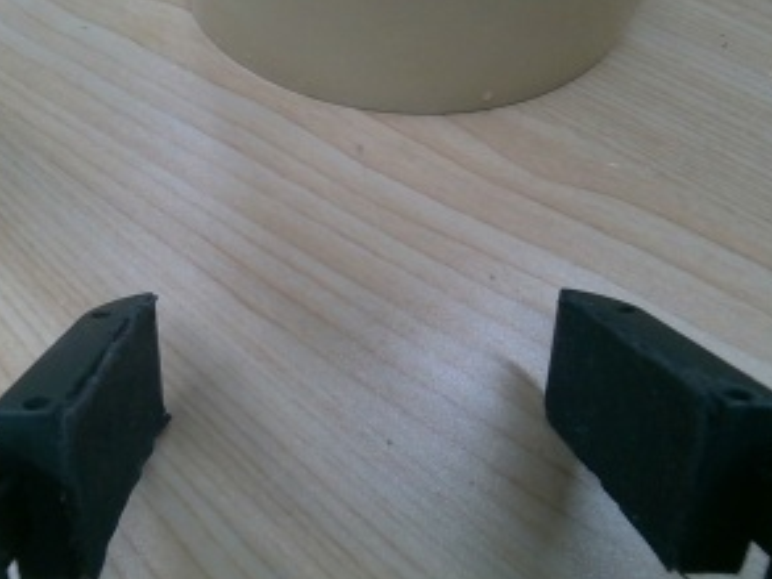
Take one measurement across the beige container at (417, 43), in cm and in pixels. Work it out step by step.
Actual size ≈ 10.3 cm
Edge pixels: (214, 42), (615, 42)
Size in pixels = 615 - 214 = 401 px
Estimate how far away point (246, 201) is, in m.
0.129
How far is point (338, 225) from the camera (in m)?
0.126
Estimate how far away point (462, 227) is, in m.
0.125
